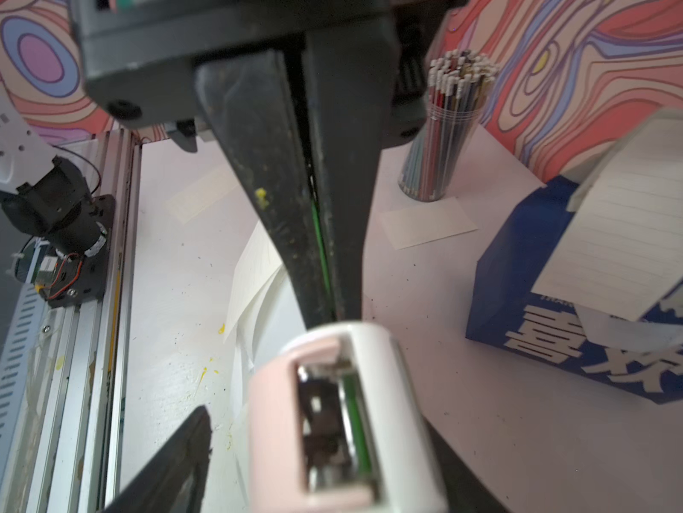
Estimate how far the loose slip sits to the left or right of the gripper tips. 195 millimeters right
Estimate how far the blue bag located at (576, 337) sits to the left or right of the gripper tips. 270 millimeters right
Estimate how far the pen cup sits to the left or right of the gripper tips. 195 millimeters right
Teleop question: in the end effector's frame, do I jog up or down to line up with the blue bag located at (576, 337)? Down
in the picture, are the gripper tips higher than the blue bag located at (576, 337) No
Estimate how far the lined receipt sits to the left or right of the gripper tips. 231 millimeters right
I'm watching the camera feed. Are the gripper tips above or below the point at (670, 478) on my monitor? Above
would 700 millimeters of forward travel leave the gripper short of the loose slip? No
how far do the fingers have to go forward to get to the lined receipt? 126 millimeters
